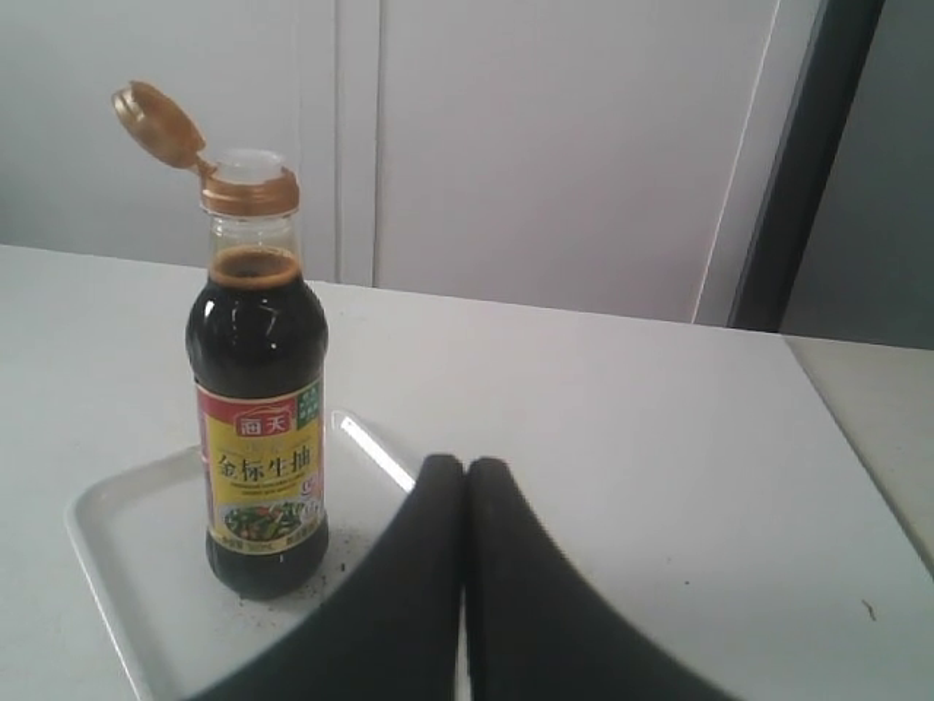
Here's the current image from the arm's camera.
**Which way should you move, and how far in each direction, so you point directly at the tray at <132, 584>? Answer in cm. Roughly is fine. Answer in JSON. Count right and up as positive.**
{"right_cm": -18, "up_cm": -21}

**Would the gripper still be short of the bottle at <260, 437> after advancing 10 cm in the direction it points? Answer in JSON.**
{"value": true}

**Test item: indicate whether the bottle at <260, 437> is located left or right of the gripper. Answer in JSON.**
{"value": "left"}

